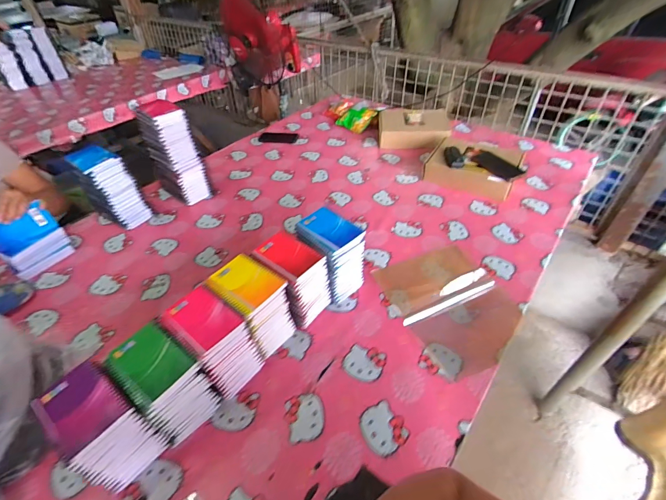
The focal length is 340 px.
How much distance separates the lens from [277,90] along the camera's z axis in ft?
7.014

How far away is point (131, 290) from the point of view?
85.1 centimetres

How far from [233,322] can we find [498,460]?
1250mm

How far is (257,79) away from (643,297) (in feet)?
7.509

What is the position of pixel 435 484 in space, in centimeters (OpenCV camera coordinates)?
(9.7, 22.1, 31.6)

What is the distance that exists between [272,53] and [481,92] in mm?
1090

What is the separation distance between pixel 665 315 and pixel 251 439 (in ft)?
5.428

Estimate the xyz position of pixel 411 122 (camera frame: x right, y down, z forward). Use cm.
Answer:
(31.8, -51.7, 136.8)

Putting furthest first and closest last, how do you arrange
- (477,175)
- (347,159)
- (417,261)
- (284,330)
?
(347,159) → (477,175) → (417,261) → (284,330)

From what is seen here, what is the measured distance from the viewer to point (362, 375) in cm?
66.1

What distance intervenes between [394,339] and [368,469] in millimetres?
249

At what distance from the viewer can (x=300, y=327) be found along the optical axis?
2.418ft

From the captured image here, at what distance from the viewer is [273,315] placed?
65.6 centimetres

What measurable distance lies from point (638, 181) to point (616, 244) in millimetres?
320

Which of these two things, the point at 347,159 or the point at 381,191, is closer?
the point at 381,191

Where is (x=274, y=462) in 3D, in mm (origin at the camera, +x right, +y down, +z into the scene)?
(-98, 354, 558)

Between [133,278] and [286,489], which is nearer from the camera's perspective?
[286,489]

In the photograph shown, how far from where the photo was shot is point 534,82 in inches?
51.34

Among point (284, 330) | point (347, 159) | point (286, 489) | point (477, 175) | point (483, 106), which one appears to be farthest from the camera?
point (483, 106)

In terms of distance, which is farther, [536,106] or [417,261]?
[536,106]

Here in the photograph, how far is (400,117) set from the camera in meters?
1.404

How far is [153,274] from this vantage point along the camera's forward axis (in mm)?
892

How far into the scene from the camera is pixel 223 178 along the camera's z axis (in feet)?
4.118
